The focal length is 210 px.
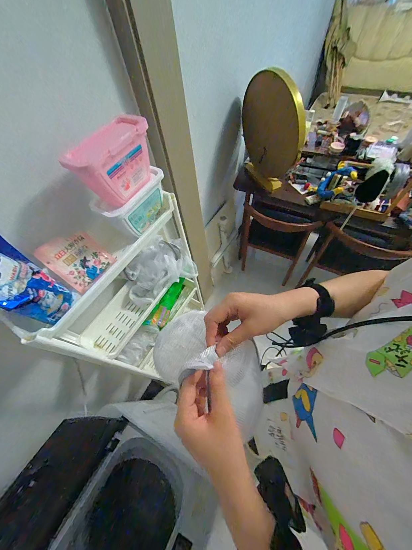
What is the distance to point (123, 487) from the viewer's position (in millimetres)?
664

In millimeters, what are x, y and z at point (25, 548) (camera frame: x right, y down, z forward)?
(-437, 659, 520)

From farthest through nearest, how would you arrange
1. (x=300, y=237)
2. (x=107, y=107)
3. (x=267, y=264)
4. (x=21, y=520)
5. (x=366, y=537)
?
(x=267, y=264)
(x=300, y=237)
(x=21, y=520)
(x=107, y=107)
(x=366, y=537)

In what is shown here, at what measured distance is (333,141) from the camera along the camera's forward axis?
103.0 cm

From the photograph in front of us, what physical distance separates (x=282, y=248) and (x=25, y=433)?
1.455m

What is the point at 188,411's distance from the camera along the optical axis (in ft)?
0.827

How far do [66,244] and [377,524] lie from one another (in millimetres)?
616

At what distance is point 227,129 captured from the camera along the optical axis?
44.19 inches

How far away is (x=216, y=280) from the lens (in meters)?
1.642

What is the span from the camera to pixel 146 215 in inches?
20.86

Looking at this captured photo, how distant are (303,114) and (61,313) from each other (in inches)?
46.28

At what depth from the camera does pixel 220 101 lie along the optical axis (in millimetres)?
1011

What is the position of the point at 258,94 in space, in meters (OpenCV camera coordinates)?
(0.239, -0.817, 0.905)

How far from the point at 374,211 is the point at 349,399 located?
109.4 centimetres

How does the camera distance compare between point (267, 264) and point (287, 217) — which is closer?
point (287, 217)

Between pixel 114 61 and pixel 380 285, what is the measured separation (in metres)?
0.722

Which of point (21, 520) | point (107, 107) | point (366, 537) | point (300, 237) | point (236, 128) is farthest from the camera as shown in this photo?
point (300, 237)

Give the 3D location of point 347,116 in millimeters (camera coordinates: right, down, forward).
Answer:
(766, -861, 1084)

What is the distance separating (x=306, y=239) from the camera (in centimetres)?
124.7

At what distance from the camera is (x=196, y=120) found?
1156 mm

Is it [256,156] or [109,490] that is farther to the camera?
[256,156]

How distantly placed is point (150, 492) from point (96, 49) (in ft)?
3.914

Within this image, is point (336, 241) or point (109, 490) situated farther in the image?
point (336, 241)
